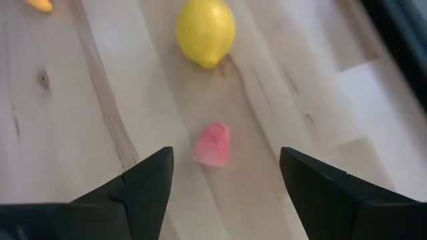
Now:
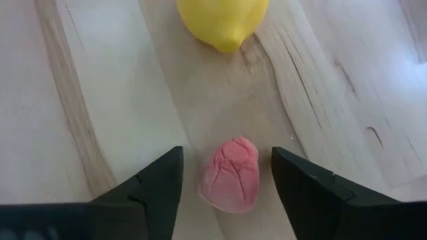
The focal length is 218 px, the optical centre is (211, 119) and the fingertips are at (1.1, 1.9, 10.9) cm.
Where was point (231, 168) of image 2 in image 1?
[212, 140]
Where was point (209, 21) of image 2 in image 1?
[196, 45]
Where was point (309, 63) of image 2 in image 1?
[266, 73]
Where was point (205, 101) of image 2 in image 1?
[196, 101]
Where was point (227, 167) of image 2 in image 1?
[209, 139]
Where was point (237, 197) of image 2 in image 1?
[215, 156]
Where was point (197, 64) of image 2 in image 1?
[190, 76]
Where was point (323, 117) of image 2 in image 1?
[276, 109]
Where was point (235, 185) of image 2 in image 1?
[215, 149]
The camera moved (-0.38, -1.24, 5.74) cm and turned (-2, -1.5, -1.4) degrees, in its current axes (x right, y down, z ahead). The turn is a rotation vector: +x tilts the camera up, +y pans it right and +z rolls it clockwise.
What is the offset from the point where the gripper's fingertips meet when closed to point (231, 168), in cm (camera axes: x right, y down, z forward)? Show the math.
In image 1: (212, 140)
Lens distortion: small
Corrected for the turn = (212, 140) rotated by (2, 1.5, 1.4) degrees = (217, 132)
Disparity in y = 132 - 168 = -36 px
Pixels from centre = 132 - 119 = 13 px
Depth = (focal length * move down - pixels from centre * move ahead) / disparity = (218 * (-1.24) - 13 * 5.74) / (-36) = (-270.32 - 74.62) / (-36) = -344.94 / (-36) = 9.6 cm
Right of the camera = (x - centre x) * depth / focal length = (231 - 211) * 9.6 / 218 = 0.9 cm
Down from the camera = (y - centre y) * depth / focal length = (168 - 119) * 9.6 / 218 = 2.2 cm
From the fingertips = (right, down, depth) - fingertips = (0.9, 2.2, 9.6) - (1.1, 1.9, 10.9) = (-0.2, 0.3, -1.3) cm
Between the fingers? yes
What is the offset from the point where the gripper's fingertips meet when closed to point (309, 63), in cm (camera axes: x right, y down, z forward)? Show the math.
In image 1: (266, 73)
Lens distortion: small
Corrected for the turn = (266, 73) rotated by (2, 1.5, 1.4) degrees = (274, 66)
Disparity in x = 274 - 309 = -35 px
Pixels from centre = 274 - 211 = 63 px
Depth = (focal length * move right - pixels from centre * move ahead) / disparity = (218 * (-0.38) - 63 * 5.74) / (-35) = (-82.84 - 361.62) / (-35) = -444.46 / (-35) = 12.7 cm
Right of the camera = (x - centre x) * depth / focal length = (309 - 211) * 12.7 / 218 = 5.7 cm
Down from the camera = (y - centre y) * depth / focal length = (63 - 119) * 12.7 / 218 = -3.3 cm
From the fingertips = (right, down, depth) - fingertips = (5.7, -3.3, 12.7) - (1.1, 1.9, 10.9) = (4.6, -5.2, 1.8) cm
Between the fingers? no
